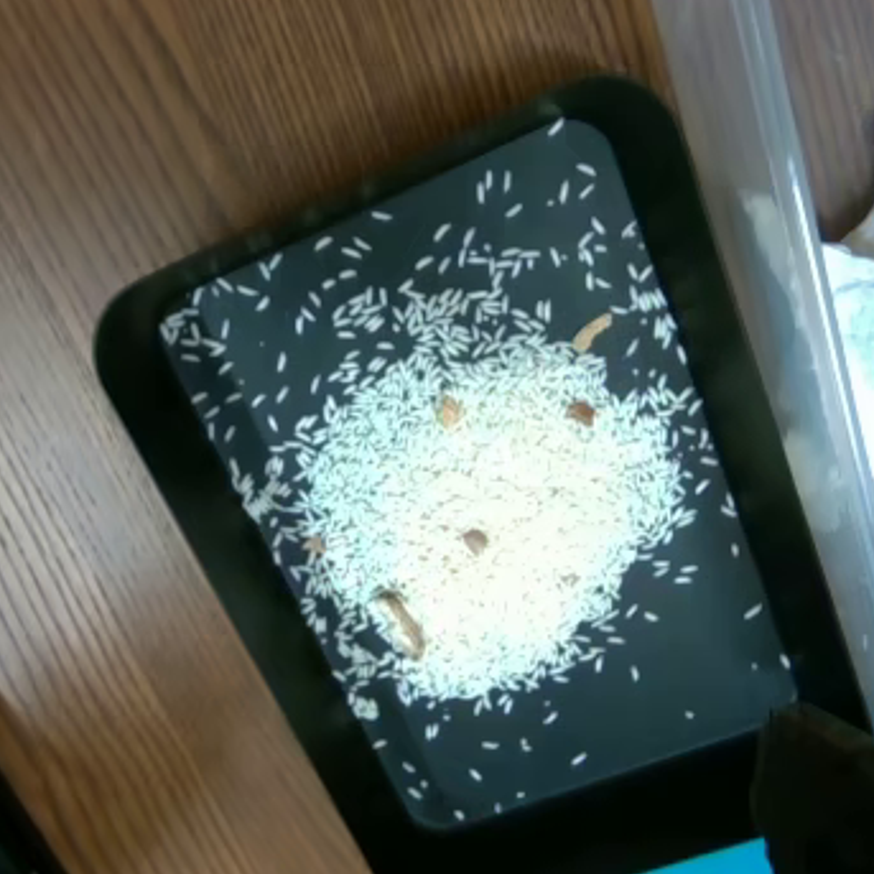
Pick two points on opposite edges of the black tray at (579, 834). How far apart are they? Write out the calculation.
Physical size ≈ 20.9 cm
Edges: (250, 646), (767, 411)
Size in pixels = √((767 − 250)² + (646 − 411)²) = 568 px
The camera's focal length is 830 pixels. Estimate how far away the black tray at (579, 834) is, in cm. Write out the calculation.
Depth = focal length × physical size / size in pixels = 830 × 20.9 / 568 = 30.5 cm
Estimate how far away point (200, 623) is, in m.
0.334
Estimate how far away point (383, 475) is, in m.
0.305
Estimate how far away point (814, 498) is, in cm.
25.7
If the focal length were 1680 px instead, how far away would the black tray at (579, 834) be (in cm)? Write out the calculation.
Depth = focal length × physical size / size in pixels = 1680 × 20.9 / 568 = 61.8 cm
